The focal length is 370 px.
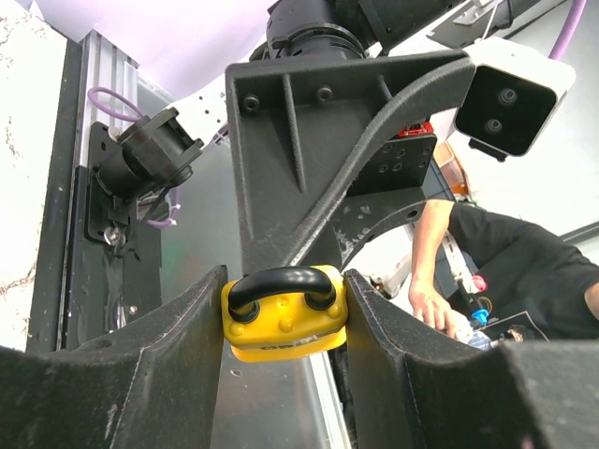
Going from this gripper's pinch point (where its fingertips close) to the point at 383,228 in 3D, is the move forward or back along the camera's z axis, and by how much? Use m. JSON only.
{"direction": "forward", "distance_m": 0.064}

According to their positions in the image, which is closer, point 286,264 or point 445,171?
point 286,264

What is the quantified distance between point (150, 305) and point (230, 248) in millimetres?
241

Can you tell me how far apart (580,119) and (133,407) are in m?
2.887

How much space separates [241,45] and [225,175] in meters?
0.264

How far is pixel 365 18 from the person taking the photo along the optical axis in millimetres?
211

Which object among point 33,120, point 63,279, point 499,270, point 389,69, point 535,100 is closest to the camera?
point 389,69

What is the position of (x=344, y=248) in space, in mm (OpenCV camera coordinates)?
(23, 10, 196)

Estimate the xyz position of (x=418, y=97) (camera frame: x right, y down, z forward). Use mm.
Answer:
(46, -51, 143)

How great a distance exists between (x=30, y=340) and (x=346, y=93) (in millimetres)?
377

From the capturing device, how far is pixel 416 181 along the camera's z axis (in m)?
0.215

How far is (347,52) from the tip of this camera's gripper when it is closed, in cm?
13.2

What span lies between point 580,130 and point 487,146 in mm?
2640

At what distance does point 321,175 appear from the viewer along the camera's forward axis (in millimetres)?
135

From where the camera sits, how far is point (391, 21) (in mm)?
208

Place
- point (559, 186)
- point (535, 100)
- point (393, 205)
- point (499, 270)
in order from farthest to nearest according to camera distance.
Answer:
point (559, 186), point (499, 270), point (393, 205), point (535, 100)

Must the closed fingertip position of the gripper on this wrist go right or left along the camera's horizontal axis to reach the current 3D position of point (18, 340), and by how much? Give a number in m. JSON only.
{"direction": "left", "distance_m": 0.257}

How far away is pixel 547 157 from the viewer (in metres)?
2.262

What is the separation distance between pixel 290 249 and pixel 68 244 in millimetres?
408

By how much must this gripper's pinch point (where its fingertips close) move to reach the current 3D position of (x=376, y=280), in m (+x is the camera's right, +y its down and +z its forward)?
(0.231, 0.135, 0.953)

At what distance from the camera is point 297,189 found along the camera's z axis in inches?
5.20

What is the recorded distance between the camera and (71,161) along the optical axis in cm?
47.9

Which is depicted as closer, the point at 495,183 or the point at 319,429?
the point at 319,429

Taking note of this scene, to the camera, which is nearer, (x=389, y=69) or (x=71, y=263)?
(x=389, y=69)

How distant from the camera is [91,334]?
39.9cm

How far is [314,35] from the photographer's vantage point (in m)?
0.208

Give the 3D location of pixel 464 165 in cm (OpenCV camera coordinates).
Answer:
(108.0, -42.4, 242.3)
